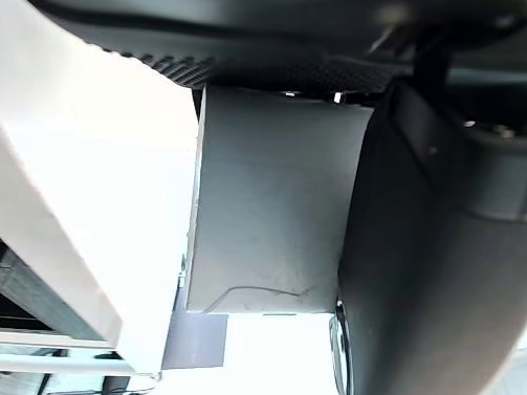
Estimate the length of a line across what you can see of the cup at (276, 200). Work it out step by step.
True size ~ 6.0 cm
Edges: (265, 312), (287, 98)
Size in pixels = sqrt((287 - 265)**2 + (312 - 98)**2) = 215 px
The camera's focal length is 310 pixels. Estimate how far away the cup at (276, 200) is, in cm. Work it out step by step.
Distance = focal length * true size / size in pixels = 310 * 6.0 / 215 = 8.7 cm
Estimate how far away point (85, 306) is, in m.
0.30
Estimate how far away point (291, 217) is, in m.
0.09
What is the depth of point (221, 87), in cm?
8.4
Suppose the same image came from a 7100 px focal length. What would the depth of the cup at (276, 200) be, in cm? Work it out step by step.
Distance = focal length * true size / size in pixels = 7100 * 6.0 / 215 = 198.1 cm
